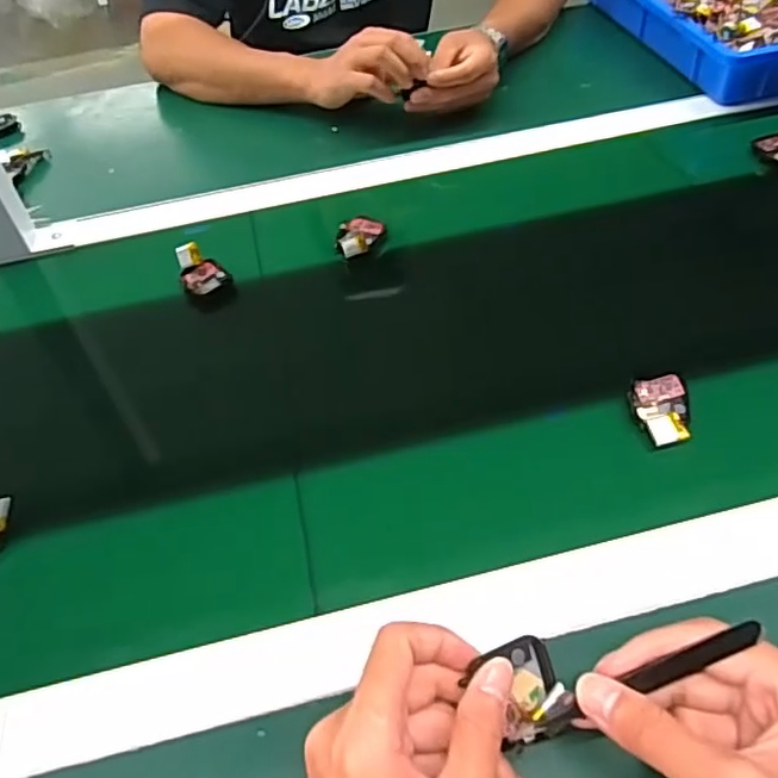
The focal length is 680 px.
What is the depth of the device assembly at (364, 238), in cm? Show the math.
Endpoints: (336, 238), (385, 238)
Real size: about 4.4 cm
Size in pixels = 385 - 336 = 49 px
Distance = focal length * real size / size in pixels = 680 * 4.4 / 49 = 61.1 cm
